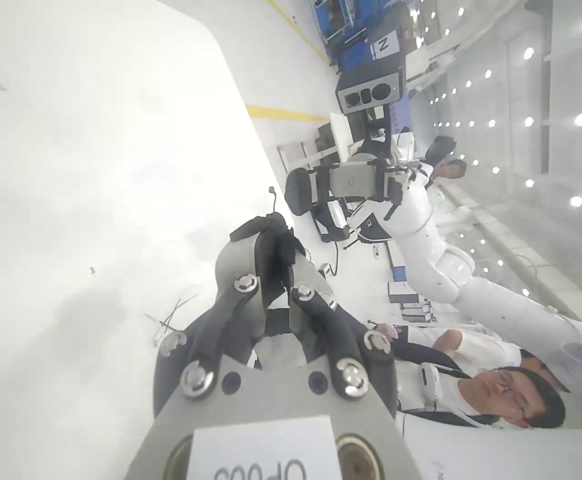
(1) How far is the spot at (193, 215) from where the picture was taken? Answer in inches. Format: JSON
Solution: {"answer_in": 14.7}
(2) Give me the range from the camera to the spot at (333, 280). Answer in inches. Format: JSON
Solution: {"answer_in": 102.7}
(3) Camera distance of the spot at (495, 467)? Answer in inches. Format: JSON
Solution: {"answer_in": 10.1}
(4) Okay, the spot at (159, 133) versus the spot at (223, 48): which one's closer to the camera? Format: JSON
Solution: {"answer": "spot at (159, 133)"}
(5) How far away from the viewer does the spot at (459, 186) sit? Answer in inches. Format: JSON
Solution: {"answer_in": 200.7}
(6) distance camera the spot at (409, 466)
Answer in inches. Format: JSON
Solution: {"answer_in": 1.9}
